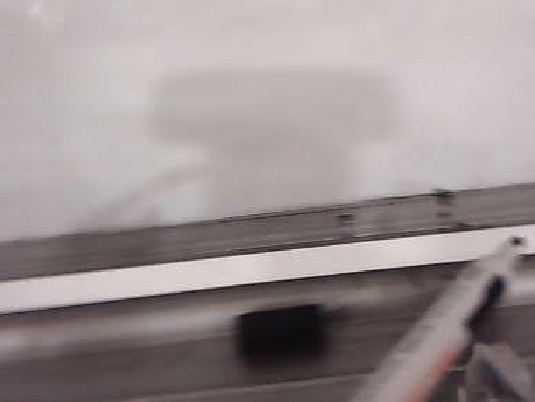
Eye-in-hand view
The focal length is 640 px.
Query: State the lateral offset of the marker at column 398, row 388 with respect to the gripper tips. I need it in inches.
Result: 1.8 in to the right
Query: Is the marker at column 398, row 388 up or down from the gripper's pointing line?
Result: down
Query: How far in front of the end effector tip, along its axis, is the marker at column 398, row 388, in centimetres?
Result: 5.8 cm
